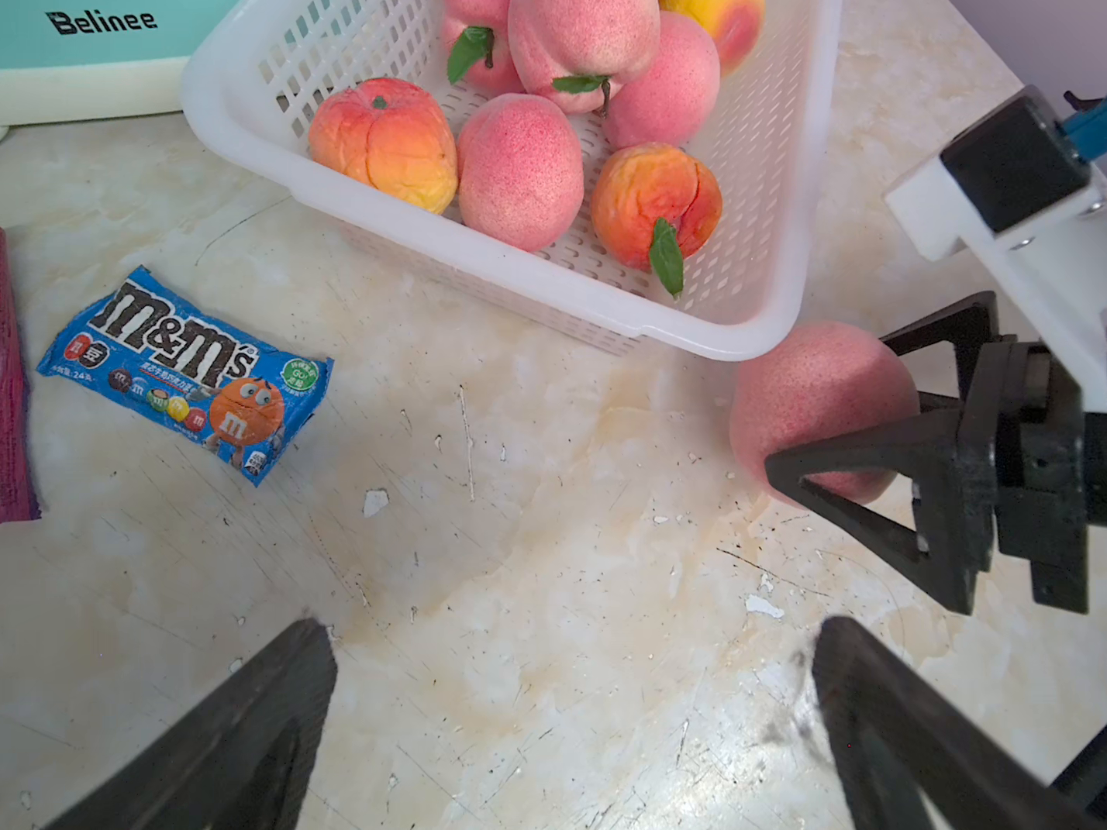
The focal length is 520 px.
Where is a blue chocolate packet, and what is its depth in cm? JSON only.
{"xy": [232, 392], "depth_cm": 24.1}
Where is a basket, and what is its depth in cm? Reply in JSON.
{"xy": [336, 18], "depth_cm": 25.8}
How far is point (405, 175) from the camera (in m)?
0.24
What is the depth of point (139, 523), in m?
0.23
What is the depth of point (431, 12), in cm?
32.8
